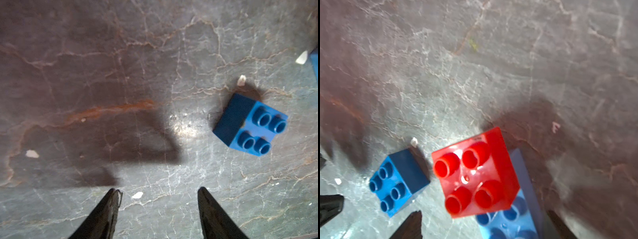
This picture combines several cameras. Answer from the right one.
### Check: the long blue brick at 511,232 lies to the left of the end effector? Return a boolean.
false

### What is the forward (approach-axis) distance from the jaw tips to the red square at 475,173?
0.8 centimeters

